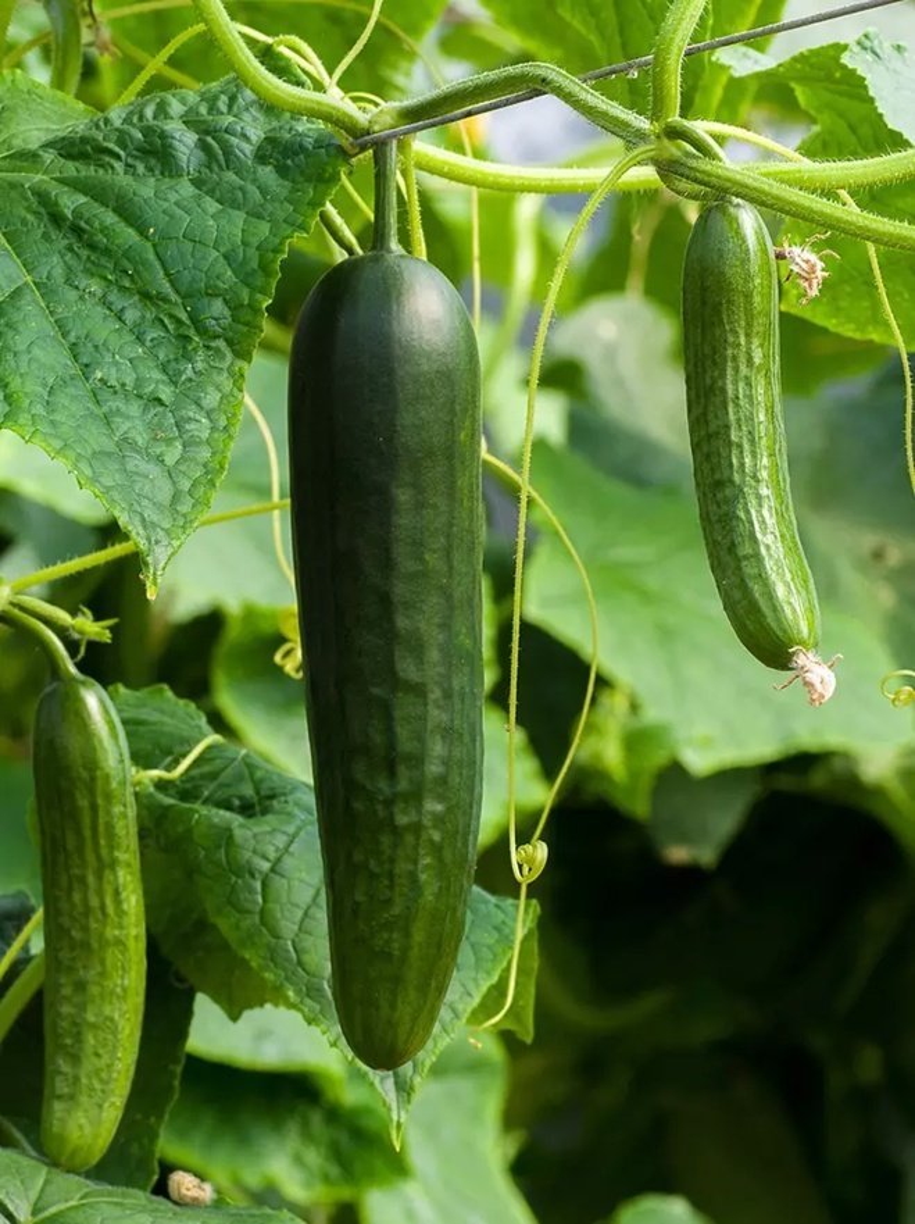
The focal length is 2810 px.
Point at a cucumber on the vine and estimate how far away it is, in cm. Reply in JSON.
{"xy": [393, 625], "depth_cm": 60.9}
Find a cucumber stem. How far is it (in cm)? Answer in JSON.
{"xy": [386, 197], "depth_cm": 62.0}
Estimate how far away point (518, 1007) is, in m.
0.816
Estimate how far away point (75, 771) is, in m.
0.710
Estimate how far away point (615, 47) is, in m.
0.897
